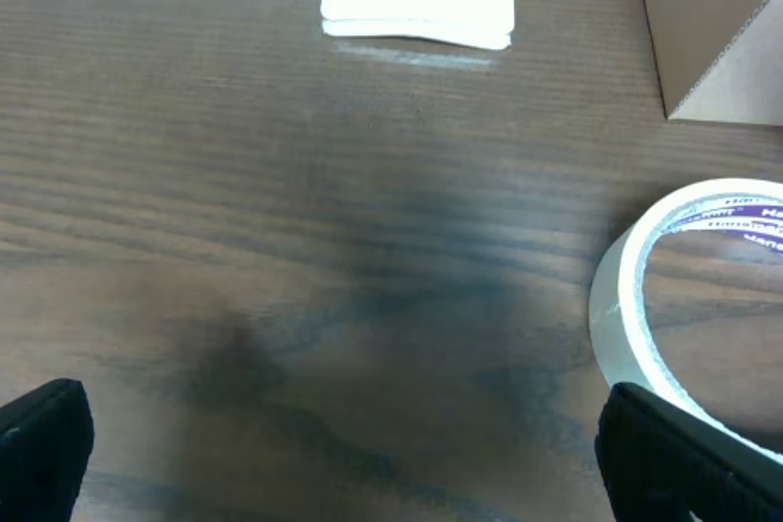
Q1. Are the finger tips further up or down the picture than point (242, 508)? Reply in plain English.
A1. In the picture, the finger tips appear further up.

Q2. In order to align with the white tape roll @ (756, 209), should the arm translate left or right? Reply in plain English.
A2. Relative to the gripper, the white tape roll @ (756, 209) is on the right.

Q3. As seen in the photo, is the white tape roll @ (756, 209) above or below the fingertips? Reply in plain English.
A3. In the photo, the white tape roll @ (756, 209) is above the fingertips.

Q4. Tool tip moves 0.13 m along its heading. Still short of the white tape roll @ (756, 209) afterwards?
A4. No.

